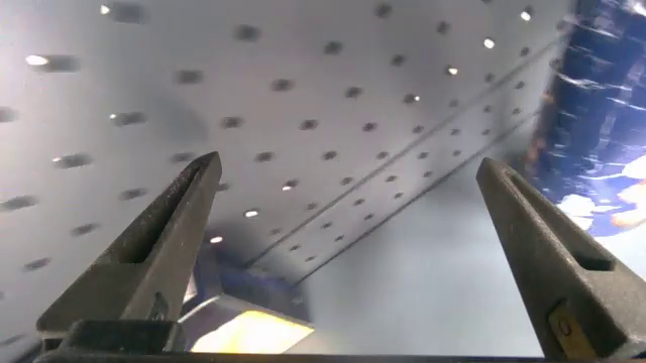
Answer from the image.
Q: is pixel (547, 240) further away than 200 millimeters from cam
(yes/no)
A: No
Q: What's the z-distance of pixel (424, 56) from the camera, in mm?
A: 165
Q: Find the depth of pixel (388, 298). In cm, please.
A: 21.4
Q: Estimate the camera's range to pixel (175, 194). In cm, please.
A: 9.8
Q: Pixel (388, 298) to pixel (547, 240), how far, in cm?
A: 14.3
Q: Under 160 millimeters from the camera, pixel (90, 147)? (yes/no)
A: Yes
